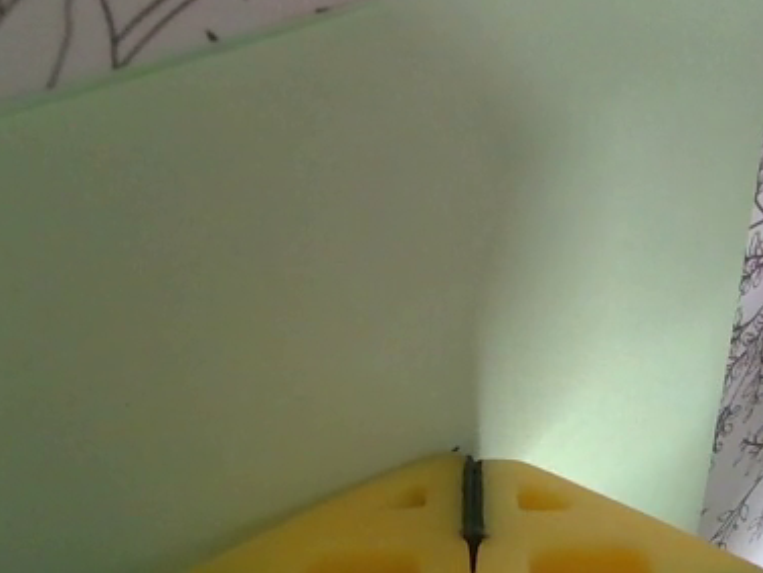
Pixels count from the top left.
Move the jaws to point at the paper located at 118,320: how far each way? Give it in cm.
Left: 2.7 cm and up: 3.9 cm

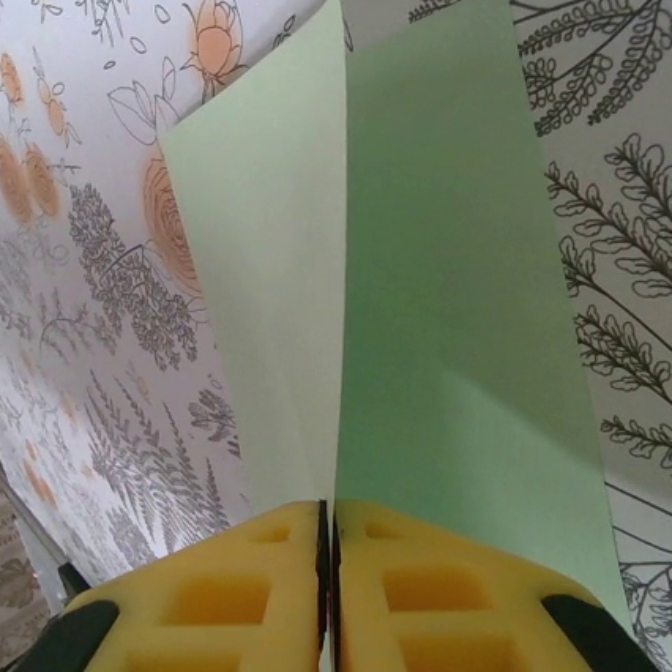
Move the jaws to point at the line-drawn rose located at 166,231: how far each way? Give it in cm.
Left: 4.5 cm and up: 1.2 cm

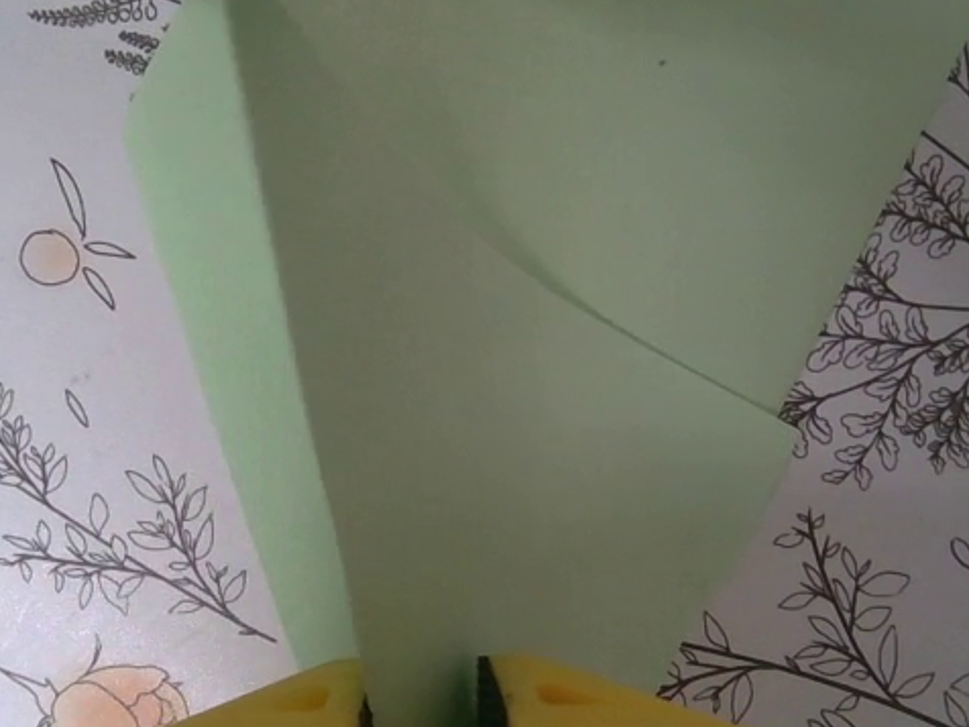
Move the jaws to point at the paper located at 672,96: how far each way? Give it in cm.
Right: 3.3 cm and up: 6.2 cm

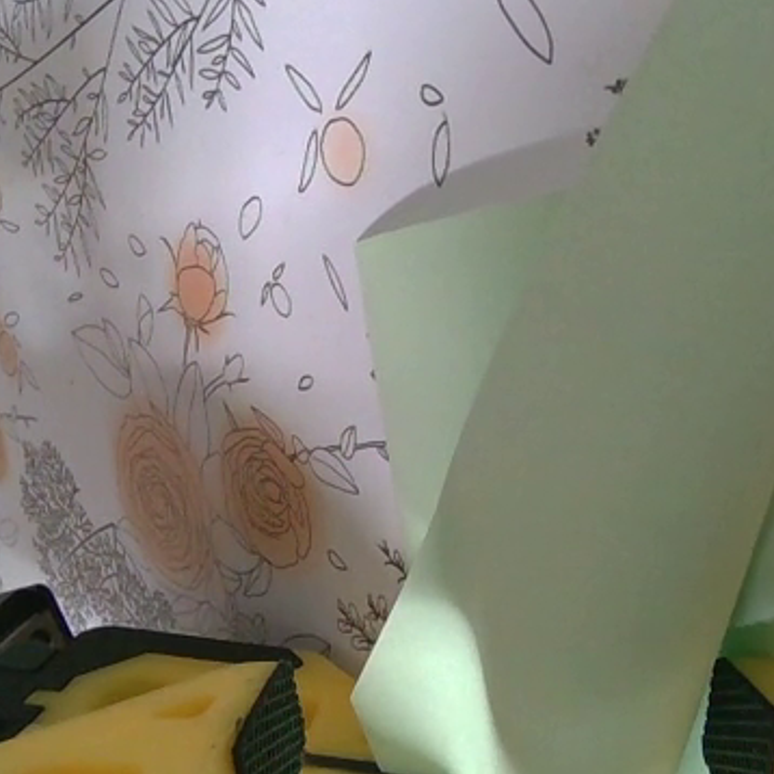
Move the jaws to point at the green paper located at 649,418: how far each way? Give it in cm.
Right: 1.3 cm and up: 3.4 cm

